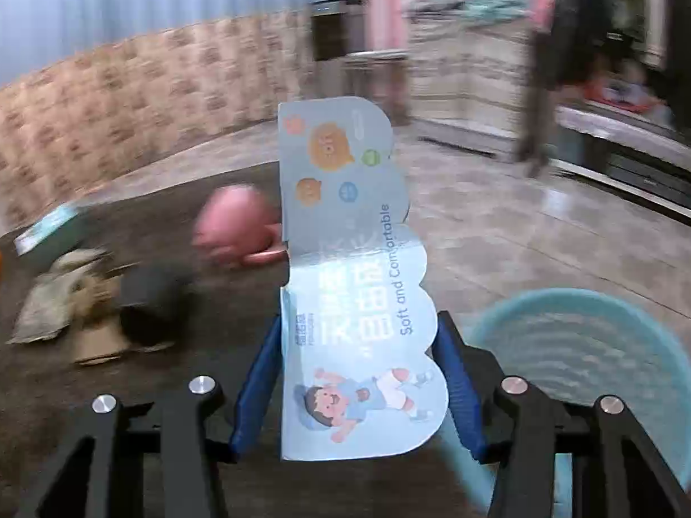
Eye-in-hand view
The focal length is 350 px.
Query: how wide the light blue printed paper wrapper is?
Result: To fit around the light blue printed paper wrapper, the fingers should spread 51 millimetres.
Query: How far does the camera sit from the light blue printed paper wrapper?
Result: The light blue printed paper wrapper is at a depth of 128 millimetres.
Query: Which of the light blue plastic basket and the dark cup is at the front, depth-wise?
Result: Between the light blue plastic basket and the dark cup, the one that comes first in depth is the dark cup.
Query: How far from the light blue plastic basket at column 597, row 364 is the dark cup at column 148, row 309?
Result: The straight-line distance between the dark cup and the light blue plastic basket is 468 millimetres.
